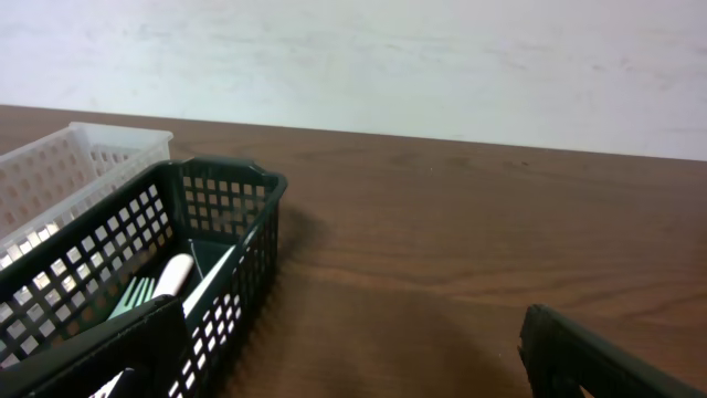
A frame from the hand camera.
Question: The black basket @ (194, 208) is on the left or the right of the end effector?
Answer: left

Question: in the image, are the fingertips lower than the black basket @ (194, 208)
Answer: yes

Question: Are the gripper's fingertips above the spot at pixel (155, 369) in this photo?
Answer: yes

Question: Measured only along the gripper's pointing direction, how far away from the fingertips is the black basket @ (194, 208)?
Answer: 23.8 cm

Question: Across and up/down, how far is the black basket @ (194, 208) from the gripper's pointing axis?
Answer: 15.2 cm to the left and 8.2 cm down

